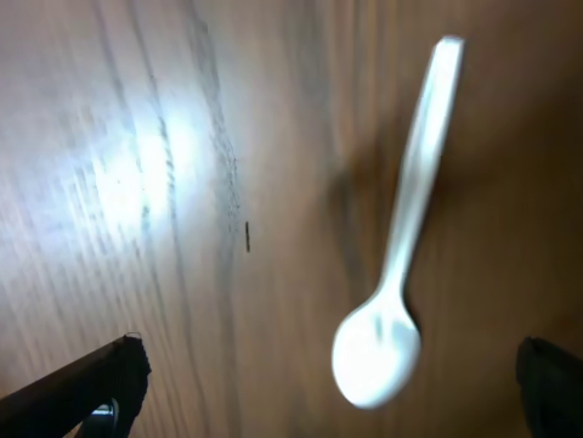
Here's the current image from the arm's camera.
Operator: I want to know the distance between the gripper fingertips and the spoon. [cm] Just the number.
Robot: 9.1
